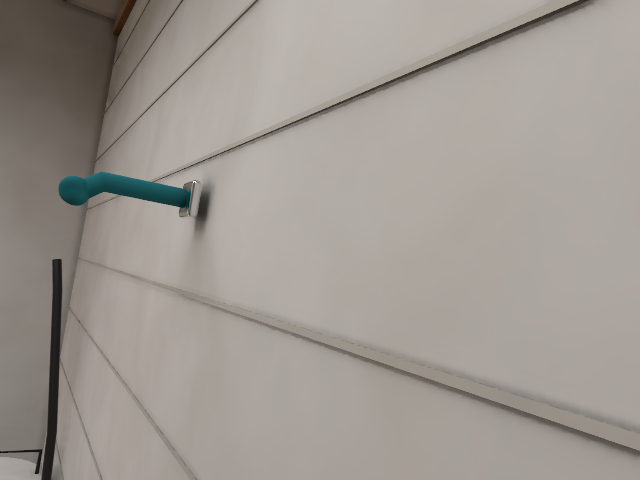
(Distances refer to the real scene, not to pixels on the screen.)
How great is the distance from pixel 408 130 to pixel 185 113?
2.837 ft

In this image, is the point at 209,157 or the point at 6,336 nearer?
the point at 209,157

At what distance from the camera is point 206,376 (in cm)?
80.6

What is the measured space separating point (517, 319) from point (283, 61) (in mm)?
550

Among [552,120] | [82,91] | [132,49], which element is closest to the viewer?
[552,120]

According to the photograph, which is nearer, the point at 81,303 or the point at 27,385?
the point at 81,303

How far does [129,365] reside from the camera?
1276 mm

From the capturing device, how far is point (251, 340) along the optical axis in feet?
2.245

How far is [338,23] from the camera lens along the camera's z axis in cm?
62.0

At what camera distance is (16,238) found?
258.0 centimetres

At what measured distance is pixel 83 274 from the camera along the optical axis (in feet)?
7.880

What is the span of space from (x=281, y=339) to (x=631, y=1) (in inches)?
18.32

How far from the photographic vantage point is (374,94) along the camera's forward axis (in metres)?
0.526

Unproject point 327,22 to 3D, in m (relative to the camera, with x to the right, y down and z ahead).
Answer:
(0.009, -0.275, 0.646)

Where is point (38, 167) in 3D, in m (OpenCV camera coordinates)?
(-1.448, -0.373, 2.629)

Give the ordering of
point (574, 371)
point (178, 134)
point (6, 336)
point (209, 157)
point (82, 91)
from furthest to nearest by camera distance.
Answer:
point (82, 91) → point (6, 336) → point (178, 134) → point (209, 157) → point (574, 371)

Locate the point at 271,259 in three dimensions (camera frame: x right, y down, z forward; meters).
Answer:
(-0.064, 0.026, 0.672)

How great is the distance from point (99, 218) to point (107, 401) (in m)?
1.040

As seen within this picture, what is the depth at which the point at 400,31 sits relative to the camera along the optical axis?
19.89 inches

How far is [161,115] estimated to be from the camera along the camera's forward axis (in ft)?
4.751

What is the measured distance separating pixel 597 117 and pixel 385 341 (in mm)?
240

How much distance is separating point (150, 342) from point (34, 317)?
1848 mm

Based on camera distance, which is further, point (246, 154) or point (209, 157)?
point (209, 157)
